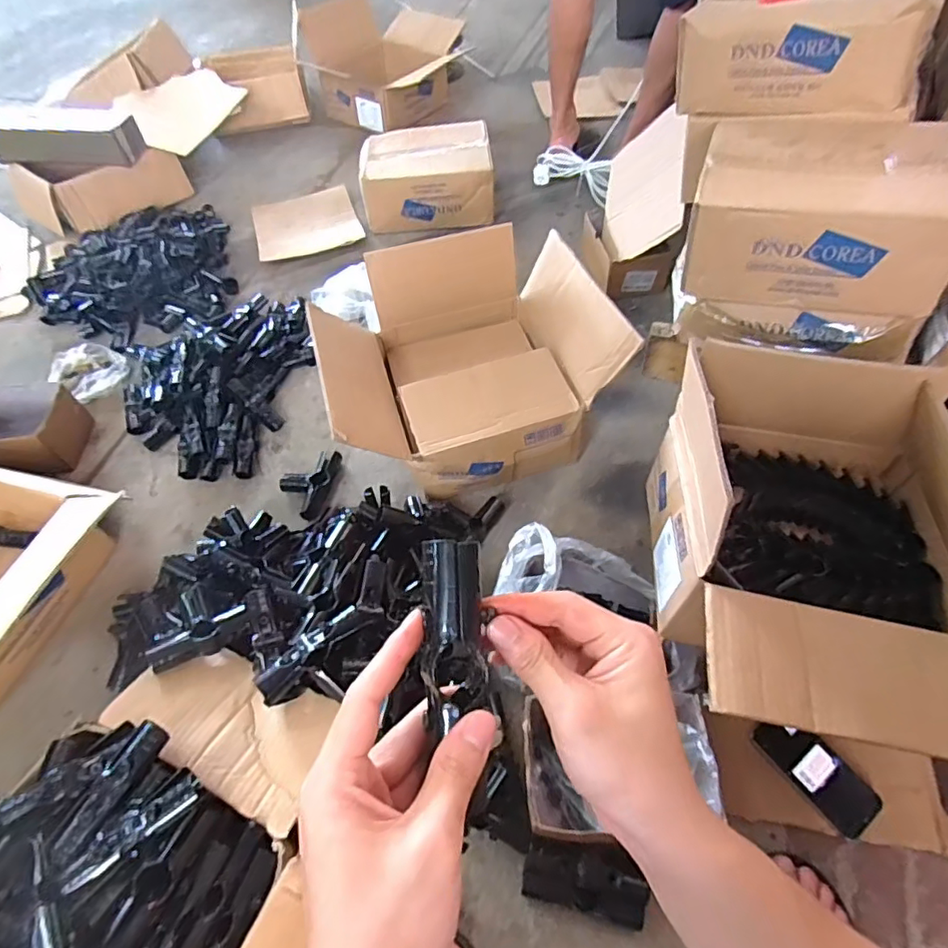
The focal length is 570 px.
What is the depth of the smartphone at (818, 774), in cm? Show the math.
Edges: (760, 723), (866, 829)
Real span parallel to the image plane ≈ 18.5 cm
Span in the image = √((866 - 760)² + (829 - 723)²) = 150 px
Distance = focal length × real span / span in the image = 570 × 18.5 / 150 = 70.3 cm
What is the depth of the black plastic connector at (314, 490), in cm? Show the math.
Edges: (280, 489), (342, 457)
Real span parallel to the image plane ≈ 12.1 cm
Span in the image = √((342 - 280)² + (489 - 457)²) = 70 px
Distance = focal length × real span / span in the image = 570 × 12.1 / 70 = 98.5 cm
